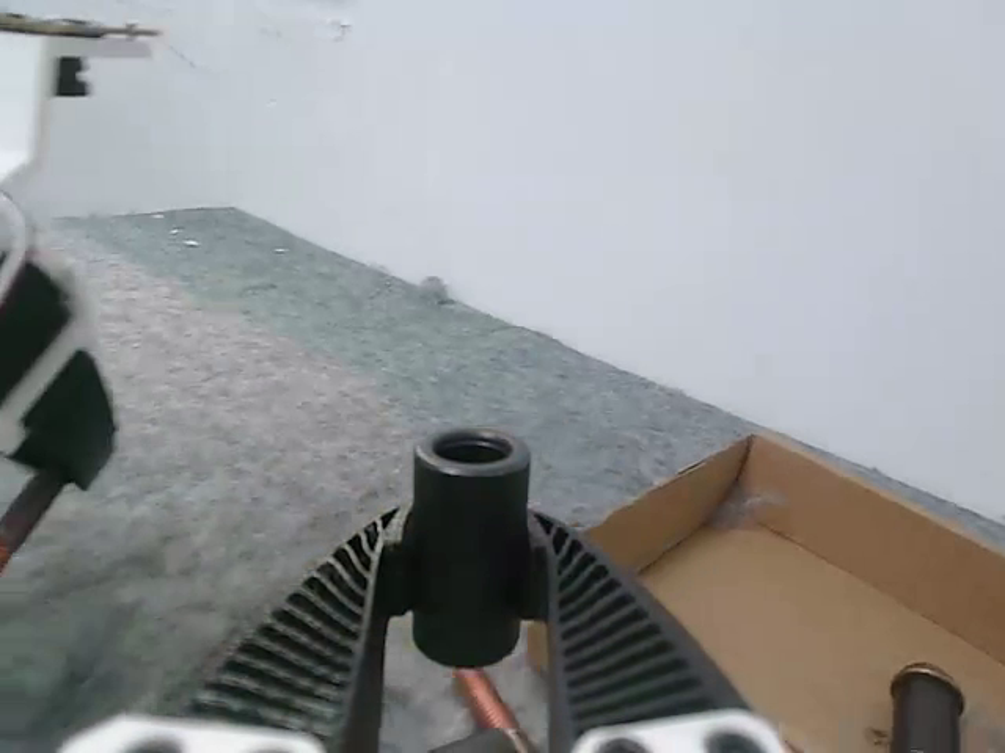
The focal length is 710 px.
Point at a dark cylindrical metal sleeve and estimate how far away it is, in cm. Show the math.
Position in the image: (465, 542)
Endpoints: (407, 548), (528, 548)
Apparent span = 528 - 407 = 121 px
Physical span ≈ 1.9 cm
Depth = focal length · physical span / apparent span = 710 · 1.9 / 121 = 11.1 cm
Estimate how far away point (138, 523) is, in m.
0.268
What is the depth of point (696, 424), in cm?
41.1
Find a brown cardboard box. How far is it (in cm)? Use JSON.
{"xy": [836, 584], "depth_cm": 30.1}
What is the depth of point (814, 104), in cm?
38.4
